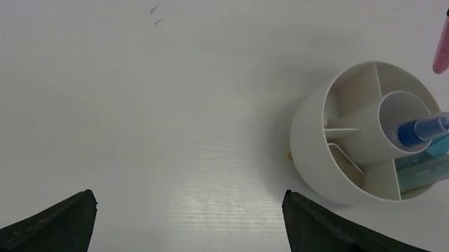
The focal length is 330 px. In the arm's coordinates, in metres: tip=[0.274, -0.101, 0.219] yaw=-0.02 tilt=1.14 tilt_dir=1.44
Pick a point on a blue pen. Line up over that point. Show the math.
Blue pen: pixel (442, 145)
Where the gripper would land: (150, 226)
Gap right in the image ≈ 0.274 m
Gap up in the image ≈ 0.072 m
Image right, in the arm's axes = (cos(yaw), sin(yaw)) = (cos(-0.02), sin(-0.02)) = (1.000, -0.020)
Image up, in the arm's axes = (-sin(yaw), cos(yaw)) = (0.020, 1.000)
Move = gap right * image right + gap up * image up = 0.274 * (1.000, -0.020) + 0.072 * (0.020, 1.000) = (0.275, 0.067) m
New position = tip + move = (0.274, -0.101) + (0.275, 0.067) = (0.549, -0.034) m
Length of the move = sqrt(0.275^2 + 0.067^2) = 0.283 m
Already lined up (within 0.02 m)? 0.283 >= 0.02, so no
